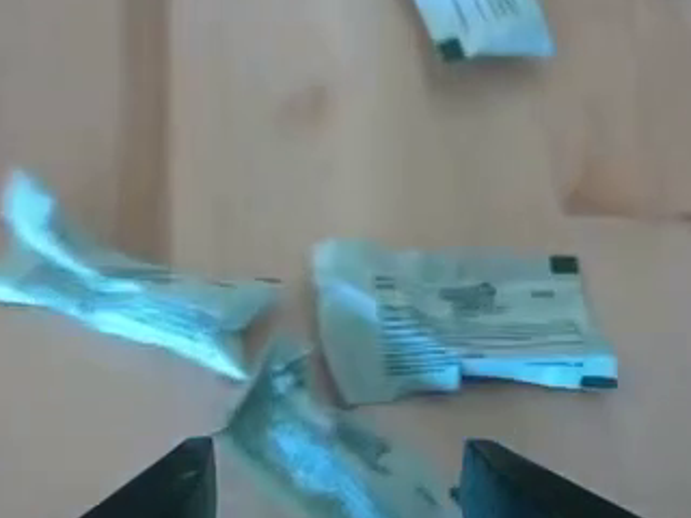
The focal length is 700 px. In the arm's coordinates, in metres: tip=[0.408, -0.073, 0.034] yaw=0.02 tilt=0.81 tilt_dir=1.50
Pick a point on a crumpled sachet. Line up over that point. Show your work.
Crumpled sachet: pixel (327, 471)
Going straight down, the gripper lands at: (328, 493)
Offset right in the picture ≈ 0.000 m
Offset up in the picture ≈ 0.004 m
Picture right, in the arm's axes = (cos(yaw), sin(yaw)) = (cos(0.02), sin(0.02)) = (1.000, 0.020)
Picture up, in the arm's axes = (-sin(yaw), cos(yaw)) = (-0.020, 1.000)
Move = offset right · picture right + offset up · picture up = 0.000 · (1.000, 0.020) + 0.004 · (-0.020, 1.000) = (0.000, 0.004) m
Goal = tip + move = (0.408, -0.073) + (0.000, 0.004) = (0.408, -0.069) m
Length of the move = √(0.000² + 0.004²) = 0.004 m
Lined up before the move (within 0.02 m)? 0.004 < 0.02, so yes
